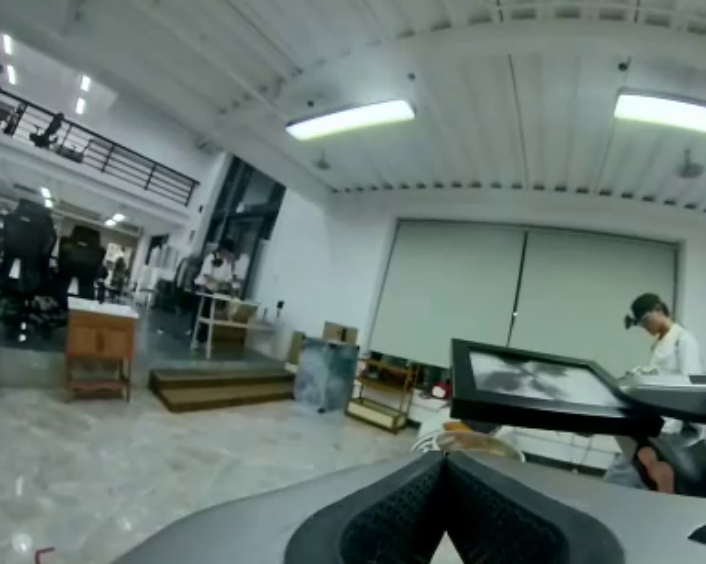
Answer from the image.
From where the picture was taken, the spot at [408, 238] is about 3.71m away.
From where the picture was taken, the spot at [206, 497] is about 1.30m away.
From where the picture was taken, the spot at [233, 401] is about 2.75m away.
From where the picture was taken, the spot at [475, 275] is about 3.05m away.
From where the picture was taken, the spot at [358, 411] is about 2.94m away.
